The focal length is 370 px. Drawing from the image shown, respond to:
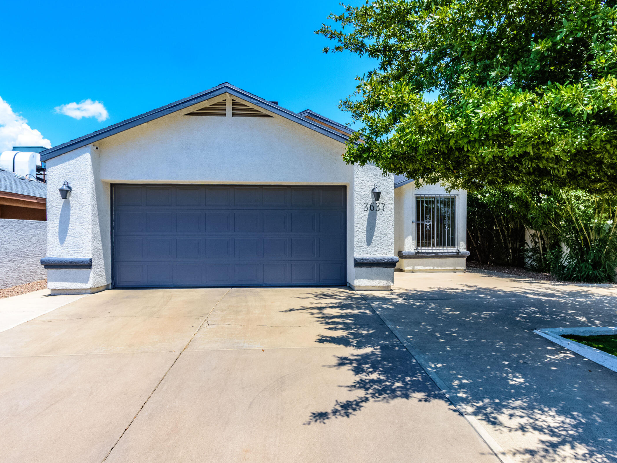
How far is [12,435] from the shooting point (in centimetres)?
284

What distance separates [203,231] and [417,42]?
6.06 metres

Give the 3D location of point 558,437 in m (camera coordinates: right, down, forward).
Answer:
(1.91, 1.58, 2.84)

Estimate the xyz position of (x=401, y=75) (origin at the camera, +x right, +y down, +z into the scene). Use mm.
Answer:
(1616, -2711, 6628)

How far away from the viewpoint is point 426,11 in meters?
5.09

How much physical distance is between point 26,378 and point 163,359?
1.37m

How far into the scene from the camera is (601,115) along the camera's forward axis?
11.5ft

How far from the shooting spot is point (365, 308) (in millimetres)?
7051

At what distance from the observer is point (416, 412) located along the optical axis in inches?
127

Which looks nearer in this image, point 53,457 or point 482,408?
point 53,457

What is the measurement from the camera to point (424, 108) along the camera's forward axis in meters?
4.42

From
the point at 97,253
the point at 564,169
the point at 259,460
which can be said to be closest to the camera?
the point at 259,460

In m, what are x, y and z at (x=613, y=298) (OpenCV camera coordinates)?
(6.48, 1.42, 8.00)

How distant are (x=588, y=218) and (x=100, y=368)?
11.4 metres

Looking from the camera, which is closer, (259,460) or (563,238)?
(259,460)

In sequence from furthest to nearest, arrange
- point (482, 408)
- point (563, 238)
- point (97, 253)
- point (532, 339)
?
point (563, 238) > point (97, 253) > point (532, 339) > point (482, 408)

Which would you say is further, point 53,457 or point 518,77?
point 518,77

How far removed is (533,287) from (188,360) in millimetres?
8543

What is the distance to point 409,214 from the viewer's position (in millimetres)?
12380

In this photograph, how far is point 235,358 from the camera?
176 inches

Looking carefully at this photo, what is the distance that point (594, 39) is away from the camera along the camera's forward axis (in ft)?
13.0

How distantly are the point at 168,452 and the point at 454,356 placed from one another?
3362mm

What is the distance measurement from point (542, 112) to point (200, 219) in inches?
290
